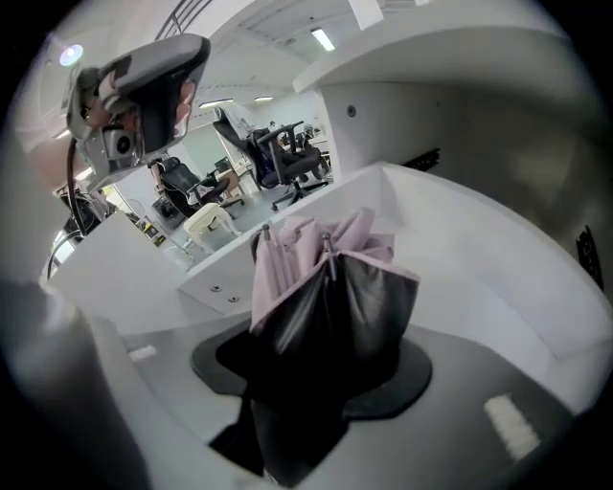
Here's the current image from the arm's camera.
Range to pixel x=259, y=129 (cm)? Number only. 92.9
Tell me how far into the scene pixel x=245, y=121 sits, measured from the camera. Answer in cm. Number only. 88.3
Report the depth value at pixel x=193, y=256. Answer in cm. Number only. 144.5
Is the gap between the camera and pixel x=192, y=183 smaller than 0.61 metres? nope
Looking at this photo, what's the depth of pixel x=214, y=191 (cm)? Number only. 149.0
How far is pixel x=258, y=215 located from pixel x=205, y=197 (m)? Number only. 0.669
